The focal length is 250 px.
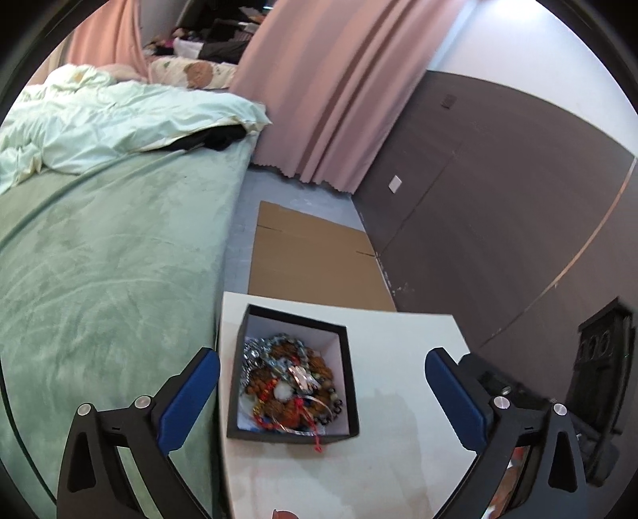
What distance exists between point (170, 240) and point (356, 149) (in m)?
1.446

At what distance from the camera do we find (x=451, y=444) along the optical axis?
9.95 inches

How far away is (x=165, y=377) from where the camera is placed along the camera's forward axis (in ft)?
0.602

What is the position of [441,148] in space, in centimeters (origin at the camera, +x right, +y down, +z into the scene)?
(59.4, -63.8, 99.2)

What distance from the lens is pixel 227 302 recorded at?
0.273m

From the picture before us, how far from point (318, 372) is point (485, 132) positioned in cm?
112.4

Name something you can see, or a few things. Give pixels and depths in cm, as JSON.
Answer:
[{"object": "white table", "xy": [399, 459], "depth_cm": 21.9}, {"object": "jewelry", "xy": [288, 383], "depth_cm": 20.3}, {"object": "black box", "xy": [351, 383], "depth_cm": 20.7}]

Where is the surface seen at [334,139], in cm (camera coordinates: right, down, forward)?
(8.4, -85.7, 136.1)

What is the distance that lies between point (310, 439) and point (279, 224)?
1129 mm

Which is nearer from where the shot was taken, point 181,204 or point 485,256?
point 181,204

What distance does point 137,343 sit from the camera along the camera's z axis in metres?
0.188

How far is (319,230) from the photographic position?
130.9 centimetres

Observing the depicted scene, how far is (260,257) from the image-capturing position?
98.8cm

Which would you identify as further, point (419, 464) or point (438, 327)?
point (438, 327)

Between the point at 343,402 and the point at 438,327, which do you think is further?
the point at 438,327

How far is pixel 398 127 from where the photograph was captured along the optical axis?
133.9cm

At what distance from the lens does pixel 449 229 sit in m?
0.910

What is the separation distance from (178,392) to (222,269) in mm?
284
